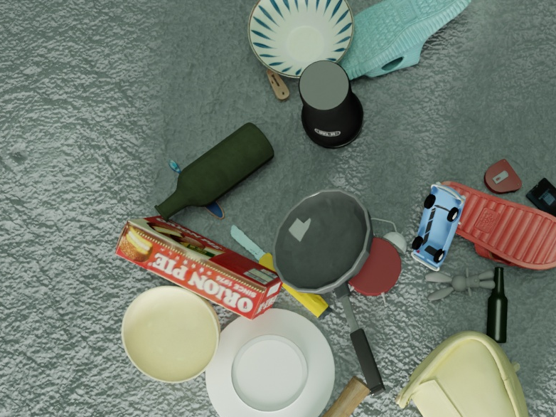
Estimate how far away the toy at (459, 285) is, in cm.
106.2
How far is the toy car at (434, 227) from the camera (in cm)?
103.4
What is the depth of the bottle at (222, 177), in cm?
105.5
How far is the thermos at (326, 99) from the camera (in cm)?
101.6
